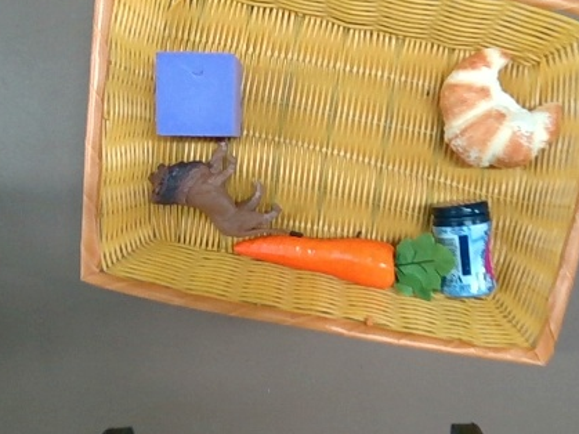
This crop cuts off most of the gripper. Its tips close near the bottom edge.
Input: How much should the hand move up or down, in its own frame, to line up with the basket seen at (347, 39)? [cm]
Output: up by 19.5
Input: Am I, at my fingertips, closer than 80 cm to the croissant?
Output: Yep.
Input: Is the tool tip left of the basket?
Output: Yep.
Input: tcp to the basket along the approach axis, how far
[cm] Number only.
Output: 31.7
